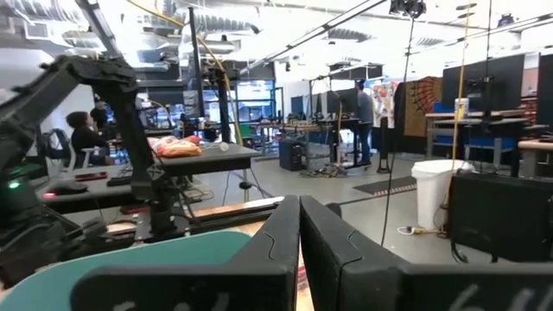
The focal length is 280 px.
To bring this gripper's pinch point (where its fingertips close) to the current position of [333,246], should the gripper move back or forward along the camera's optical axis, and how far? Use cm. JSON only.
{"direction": "back", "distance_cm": 4.3}

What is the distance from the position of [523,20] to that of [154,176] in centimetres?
592.6

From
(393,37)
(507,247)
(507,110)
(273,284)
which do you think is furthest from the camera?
(393,37)

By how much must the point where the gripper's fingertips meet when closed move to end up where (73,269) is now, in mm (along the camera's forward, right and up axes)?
(217, -247, -114)

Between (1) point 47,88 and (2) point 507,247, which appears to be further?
(2) point 507,247

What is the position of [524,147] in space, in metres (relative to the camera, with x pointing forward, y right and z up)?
(2.047, 1.858, 0.073)

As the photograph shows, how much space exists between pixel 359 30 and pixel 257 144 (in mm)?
2838

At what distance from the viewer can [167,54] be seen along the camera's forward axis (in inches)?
198.44

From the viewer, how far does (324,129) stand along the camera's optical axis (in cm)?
477.0

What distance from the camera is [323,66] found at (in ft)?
17.979

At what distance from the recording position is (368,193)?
3.532 m

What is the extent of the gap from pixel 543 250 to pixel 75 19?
5.781 metres

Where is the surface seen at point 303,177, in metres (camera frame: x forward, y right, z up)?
(4.532, 0.478, -0.330)

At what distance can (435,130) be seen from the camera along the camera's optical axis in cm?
495.5

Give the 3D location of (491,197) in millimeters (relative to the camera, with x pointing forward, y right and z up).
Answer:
(1898, 1491, -276)

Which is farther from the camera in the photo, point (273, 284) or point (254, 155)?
point (254, 155)

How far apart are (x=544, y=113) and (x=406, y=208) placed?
1575 millimetres

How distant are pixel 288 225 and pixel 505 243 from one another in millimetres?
2413

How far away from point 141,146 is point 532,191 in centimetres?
226.1

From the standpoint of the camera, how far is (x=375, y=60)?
5511 mm

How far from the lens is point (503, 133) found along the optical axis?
7.660 feet

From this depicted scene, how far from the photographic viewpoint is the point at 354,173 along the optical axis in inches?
183.20

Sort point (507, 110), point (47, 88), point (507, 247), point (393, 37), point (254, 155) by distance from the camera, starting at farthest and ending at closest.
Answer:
point (393, 37), point (507, 110), point (507, 247), point (254, 155), point (47, 88)

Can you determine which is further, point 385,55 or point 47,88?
point 385,55

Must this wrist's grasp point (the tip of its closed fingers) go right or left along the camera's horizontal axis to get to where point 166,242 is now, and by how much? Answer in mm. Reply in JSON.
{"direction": "left", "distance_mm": 158}

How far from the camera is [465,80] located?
2.460m

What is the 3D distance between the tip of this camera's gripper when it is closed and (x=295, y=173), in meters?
4.748
